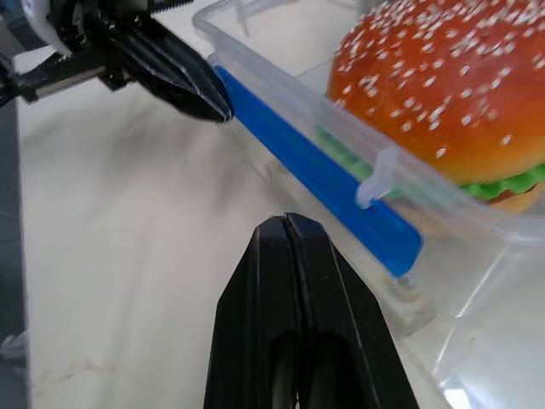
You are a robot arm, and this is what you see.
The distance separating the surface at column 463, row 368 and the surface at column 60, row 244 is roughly 25.4 cm.
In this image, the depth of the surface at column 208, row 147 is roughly 27.1 cm.
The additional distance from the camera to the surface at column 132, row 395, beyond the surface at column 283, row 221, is 7.5 cm.
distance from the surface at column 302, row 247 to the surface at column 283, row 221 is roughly 1.6 cm
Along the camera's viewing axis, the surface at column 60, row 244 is 23.9 cm out.
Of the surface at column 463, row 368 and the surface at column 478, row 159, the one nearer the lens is the surface at column 478, row 159.
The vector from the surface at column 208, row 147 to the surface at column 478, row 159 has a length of 19.9 cm.
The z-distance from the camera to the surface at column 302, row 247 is 7.3 cm.
